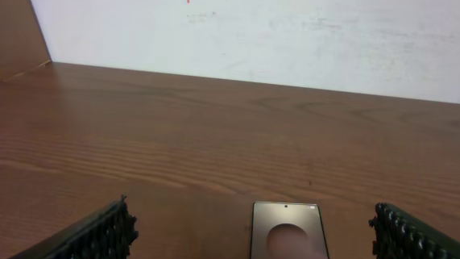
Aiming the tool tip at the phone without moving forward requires 3.0 centimeters to the right and 15.6 centimeters down.
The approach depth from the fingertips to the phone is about 11.1 centimeters.
